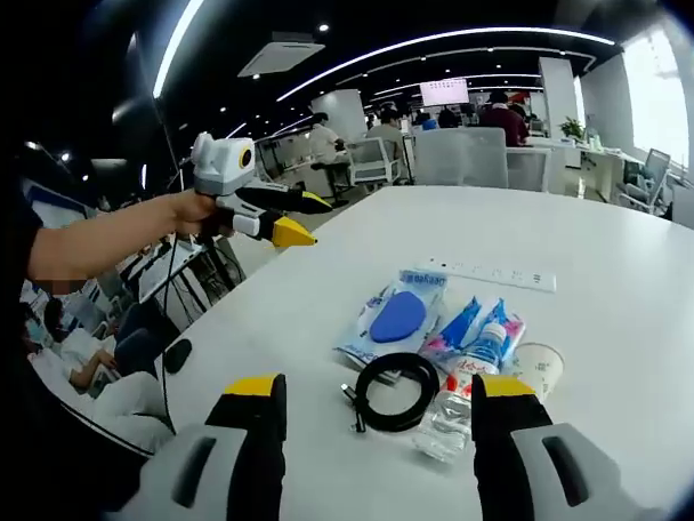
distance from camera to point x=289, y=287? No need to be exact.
591 mm
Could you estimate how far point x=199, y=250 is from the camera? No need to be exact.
643 mm
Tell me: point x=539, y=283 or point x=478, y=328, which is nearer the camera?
point x=478, y=328
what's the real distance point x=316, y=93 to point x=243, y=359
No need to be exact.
6258 mm
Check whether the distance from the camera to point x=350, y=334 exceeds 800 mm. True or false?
false
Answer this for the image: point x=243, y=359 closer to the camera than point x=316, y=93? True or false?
true
